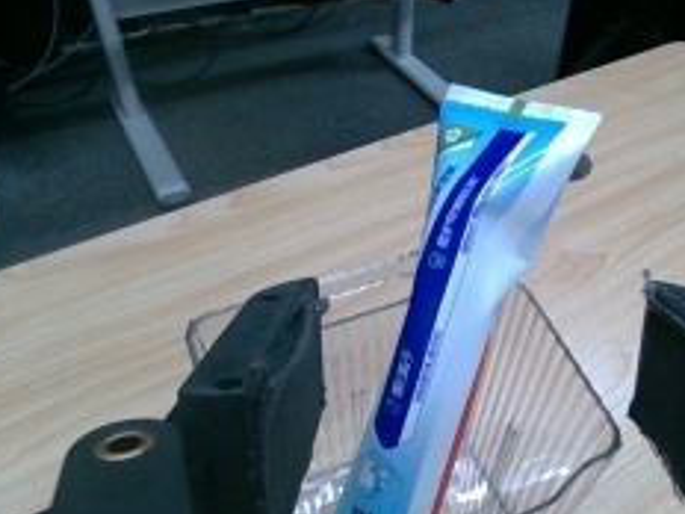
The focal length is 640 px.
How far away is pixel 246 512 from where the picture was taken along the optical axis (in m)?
0.072

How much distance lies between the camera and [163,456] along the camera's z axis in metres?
0.065

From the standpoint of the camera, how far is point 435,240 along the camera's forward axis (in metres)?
0.197

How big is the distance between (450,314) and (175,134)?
151.8 centimetres

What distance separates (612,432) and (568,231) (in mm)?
238

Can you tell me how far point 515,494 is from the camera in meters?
0.259

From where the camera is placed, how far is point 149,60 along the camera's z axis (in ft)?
6.144

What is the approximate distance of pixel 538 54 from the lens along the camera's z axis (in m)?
1.927

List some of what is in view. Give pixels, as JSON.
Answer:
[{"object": "clear ribbed plastic container", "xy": [532, 450]}]

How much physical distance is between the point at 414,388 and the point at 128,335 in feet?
0.674

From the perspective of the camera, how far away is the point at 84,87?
1773 mm

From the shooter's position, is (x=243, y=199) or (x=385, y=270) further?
(x=243, y=199)

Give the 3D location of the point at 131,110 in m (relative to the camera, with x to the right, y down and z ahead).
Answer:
(-0.489, -0.341, 1.594)

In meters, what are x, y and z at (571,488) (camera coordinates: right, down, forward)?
(0.069, 0.070, 0.183)

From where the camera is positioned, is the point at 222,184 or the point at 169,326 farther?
the point at 222,184

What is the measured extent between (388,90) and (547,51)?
560 mm

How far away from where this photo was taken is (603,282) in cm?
36.6
